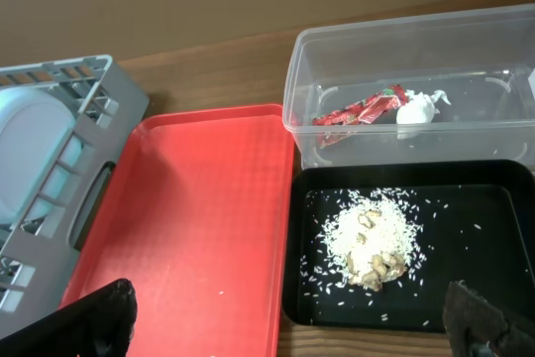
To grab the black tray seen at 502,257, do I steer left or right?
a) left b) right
b) right

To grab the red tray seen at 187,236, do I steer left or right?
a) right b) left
b) left

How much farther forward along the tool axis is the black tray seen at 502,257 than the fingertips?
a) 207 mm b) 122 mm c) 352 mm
a) 207 mm

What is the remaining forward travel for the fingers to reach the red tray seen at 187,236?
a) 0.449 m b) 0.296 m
b) 0.296 m

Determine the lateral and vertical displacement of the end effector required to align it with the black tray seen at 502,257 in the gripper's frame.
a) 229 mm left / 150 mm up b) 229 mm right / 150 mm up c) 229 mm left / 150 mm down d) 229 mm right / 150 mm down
d) 229 mm right / 150 mm down

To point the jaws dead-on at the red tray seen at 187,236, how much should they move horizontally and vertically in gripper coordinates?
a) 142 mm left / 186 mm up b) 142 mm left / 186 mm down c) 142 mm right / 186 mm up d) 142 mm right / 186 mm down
b) 142 mm left / 186 mm down

